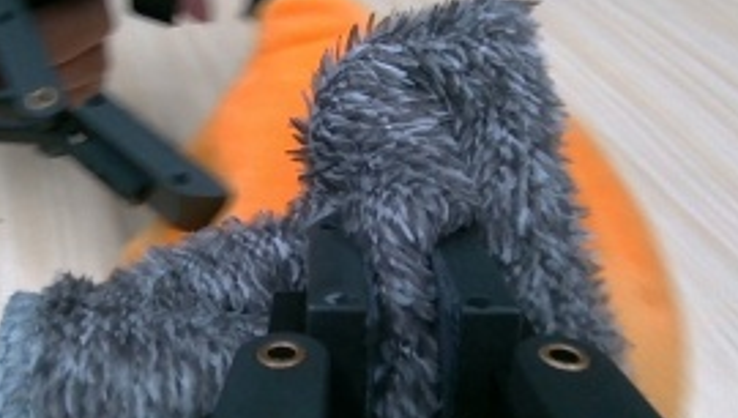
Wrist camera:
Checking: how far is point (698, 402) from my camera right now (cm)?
20 centimeters
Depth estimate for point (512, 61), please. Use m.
0.10 meters
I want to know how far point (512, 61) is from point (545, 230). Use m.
0.03 meters
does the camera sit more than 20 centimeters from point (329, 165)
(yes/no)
no
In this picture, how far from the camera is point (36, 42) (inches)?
5 inches
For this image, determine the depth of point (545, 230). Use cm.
10 centimeters
